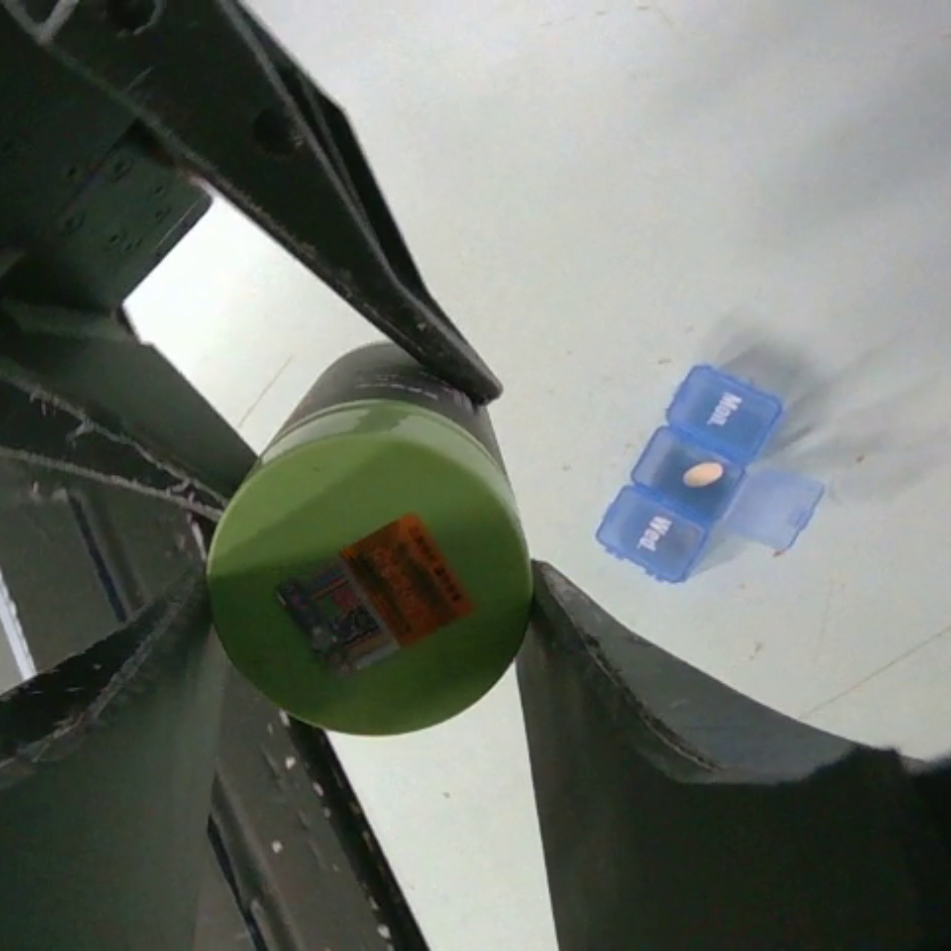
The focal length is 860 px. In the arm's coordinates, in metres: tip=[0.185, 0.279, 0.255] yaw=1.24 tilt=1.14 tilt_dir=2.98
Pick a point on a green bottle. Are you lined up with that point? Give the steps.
Green bottle: at (367, 559)
Going straight down, the gripper lands at: (374, 576)
Gap right in the picture ≈ 0.008 m
Gap up in the picture ≈ -0.001 m
Picture right, in the arm's axes = (cos(yaw), sin(yaw)) = (cos(1.24), sin(1.24)) = (0.325, 0.946)
Picture up, in the arm's axes = (-sin(yaw), cos(yaw)) = (-0.946, 0.325)
Move = gap right * picture right + gap up * picture up = 0.008 * (0.325, 0.946) + (-0.001) * (-0.946, 0.325) = (0.004, 0.007) m
Goal = tip + move = (0.185, 0.279) + (0.004, 0.007) = (0.189, 0.286) m
Length of the move = sqrt(0.004^2 + 0.007^2) = 0.008 m
Lined up (within 0.02 m)? 0.008 < 0.02, so yes
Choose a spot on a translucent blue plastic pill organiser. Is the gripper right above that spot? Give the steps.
Translucent blue plastic pill organiser: at (694, 500)
Going straight down, the gripper lands at: (374, 576)
Gap right in the picture ≈ 0.057 m
Gap up in the picture ≈ 0.051 m
Picture right, in the arm's axes = (cos(yaw), sin(yaw)) = (cos(1.24), sin(1.24)) = (0.325, 0.946)
Picture up, in the arm's axes = (-sin(yaw), cos(yaw)) = (-0.946, 0.325)
Move = gap right * picture right + gap up * picture up = 0.057 * (0.325, 0.946) + 0.051 * (-0.946, 0.325) = (-0.030, 0.070) m
Goal = tip + move = (0.185, 0.279) + (-0.030, 0.070) = (0.155, 0.349) m
Length of the move = sqrt((-0.030)^2 + 0.070^2) = 0.076 m
Lined up (within 0.02 m)? 0.076 >= 0.02, so no
